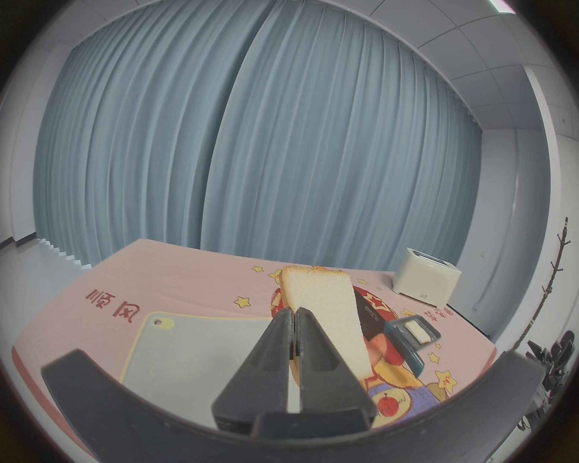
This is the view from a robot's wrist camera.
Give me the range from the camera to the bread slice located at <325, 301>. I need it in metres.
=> 0.094 metres
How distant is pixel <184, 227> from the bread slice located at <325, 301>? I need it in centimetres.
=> 109.5 centimetres
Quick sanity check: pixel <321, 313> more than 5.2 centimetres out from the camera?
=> Yes
